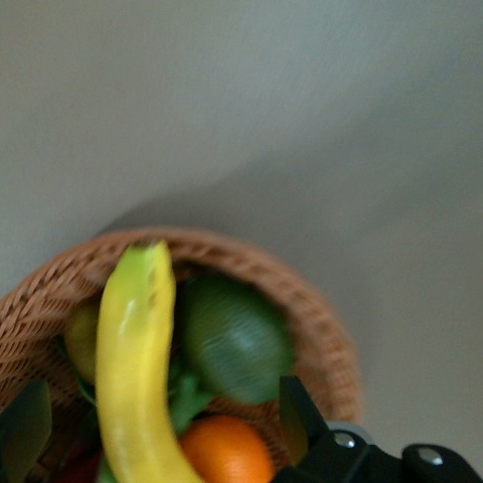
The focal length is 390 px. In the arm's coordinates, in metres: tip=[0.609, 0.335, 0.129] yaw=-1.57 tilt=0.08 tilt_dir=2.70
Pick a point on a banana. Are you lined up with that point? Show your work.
Banana: at (142, 448)
Where the gripper would land: (172, 335)
Error right in the image ~ -0.016 m
Error up in the image ~ -0.057 m
Image right, in the arm's axes = (cos(yaw), sin(yaw)) = (cos(-1.57), sin(-1.57)) = (0.001, -1.000)
Image up, in the arm's axes = (-sin(yaw), cos(yaw)) = (1.000, 0.001)
Move = error right * image right + error up * image up = -0.016 * (0.001, -1.000) + (-0.057) * (1.000, 0.001) = (-0.057, 0.016) m
Target = tip + move = (0.609, 0.335) + (-0.057, 0.016) = (0.552, 0.351) m
Distance to move = sqrt((-0.057)**2 + 0.016**2) = 0.059 m
Lined up (within 0.02 m)? 0.059 >= 0.02, so no
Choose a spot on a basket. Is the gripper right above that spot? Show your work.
Basket: at (10, 351)
Where the gripper would land: (172, 335)
Error right in the image ~ -0.109 m
Error up in the image ~ -0.027 m
Image right, in the arm's axes = (cos(yaw), sin(yaw)) = (cos(-1.57), sin(-1.57)) = (0.001, -1.000)
Image up, in the arm's axes = (-sin(yaw), cos(yaw)) = (1.000, 0.001)
Move = error right * image right + error up * image up = -0.109 * (0.001, -1.000) + (-0.027) * (1.000, 0.001) = (-0.027, 0.109) m
Target = tip + move = (0.609, 0.335) + (-0.027, 0.109) = (0.582, 0.444) m
Distance to move = sqrt((-0.027)**2 + 0.109**2) = 0.112 m
Lined up (within 0.02 m)? 0.112 >= 0.02, so no
